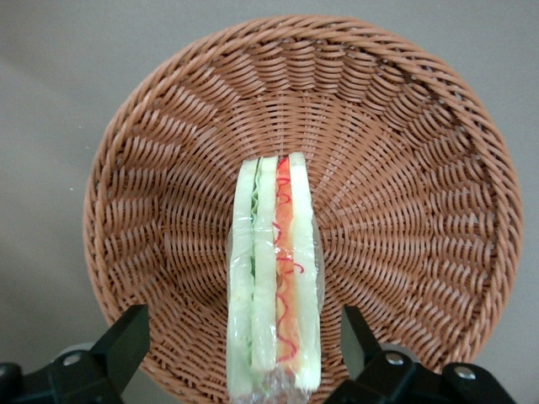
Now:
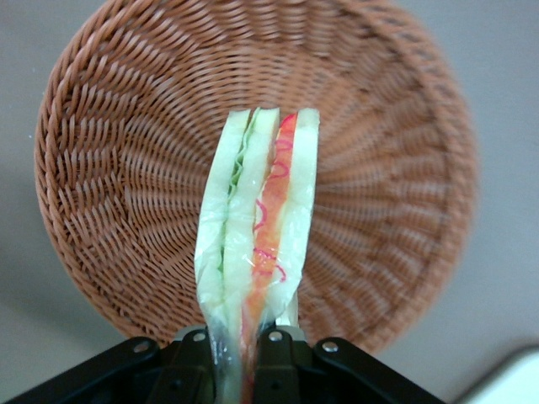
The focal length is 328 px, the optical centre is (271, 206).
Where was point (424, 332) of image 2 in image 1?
hidden
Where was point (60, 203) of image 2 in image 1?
[106, 252]
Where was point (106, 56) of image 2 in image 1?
[158, 110]
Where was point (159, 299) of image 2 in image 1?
[199, 348]
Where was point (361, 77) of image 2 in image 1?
[395, 118]
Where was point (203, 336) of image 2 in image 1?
on the gripper
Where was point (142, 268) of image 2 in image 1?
[181, 317]
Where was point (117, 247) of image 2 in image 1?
[157, 296]
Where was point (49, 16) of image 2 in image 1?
[99, 79]
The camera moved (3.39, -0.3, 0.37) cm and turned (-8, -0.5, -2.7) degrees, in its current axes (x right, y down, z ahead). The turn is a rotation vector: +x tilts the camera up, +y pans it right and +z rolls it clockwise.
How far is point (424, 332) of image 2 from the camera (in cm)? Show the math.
Match in image 1: hidden, so can't triangulate
Depth ≈ 30.4 cm
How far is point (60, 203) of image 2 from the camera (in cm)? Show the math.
Match in image 1: (106, 252)
Lens distortion: small
Without the rotation = (106, 252) rotated by (8, 0.5, 2.7) degrees = (110, 198)
Shift in x = 110 - 60 = 50 px
Pixels from centre = 110 - 271 = -161 px
Depth = (focal length × move right - pixels from centre × move ahead) / shift = (328 × 3.39 - (-161) × 0.37) / 50 = (1111.92 - (-59.57)) / 50 = 1171.49 / 50 = 23.4 cm
